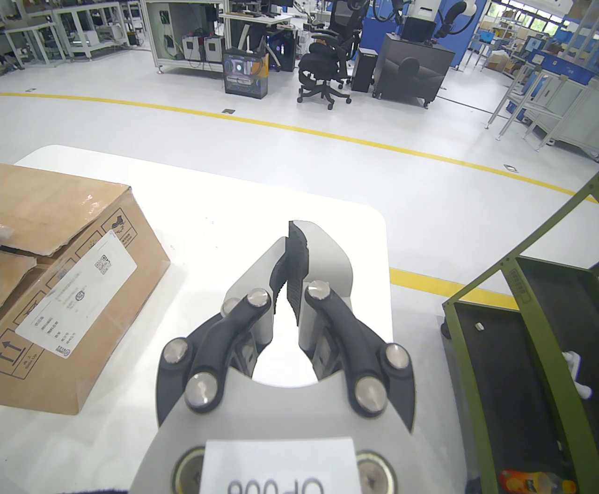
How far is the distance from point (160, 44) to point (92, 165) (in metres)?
3.413

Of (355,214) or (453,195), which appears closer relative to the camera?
(355,214)

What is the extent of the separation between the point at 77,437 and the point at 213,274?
0.263 metres

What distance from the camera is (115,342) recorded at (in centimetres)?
29.9

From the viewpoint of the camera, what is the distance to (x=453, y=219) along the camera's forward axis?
1497 millimetres

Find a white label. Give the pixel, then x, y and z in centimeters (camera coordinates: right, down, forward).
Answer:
(77, 292), at (-23.8, 6.3, 23.4)

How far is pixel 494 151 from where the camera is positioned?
2313mm

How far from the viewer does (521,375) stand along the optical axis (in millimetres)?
726

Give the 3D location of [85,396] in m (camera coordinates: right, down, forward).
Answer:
(-0.263, 0.205, 0.257)

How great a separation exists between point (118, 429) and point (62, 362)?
10.4cm

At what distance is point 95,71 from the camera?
2.901 metres

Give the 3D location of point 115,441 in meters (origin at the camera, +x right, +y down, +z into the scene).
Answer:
(-0.209, 0.242, 0.235)

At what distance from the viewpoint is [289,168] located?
5.698 ft

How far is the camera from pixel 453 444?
2.291 feet

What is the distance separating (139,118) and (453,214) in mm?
2810

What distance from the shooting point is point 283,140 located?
2.004 metres

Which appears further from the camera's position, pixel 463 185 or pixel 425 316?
pixel 463 185

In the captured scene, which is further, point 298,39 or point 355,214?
point 298,39
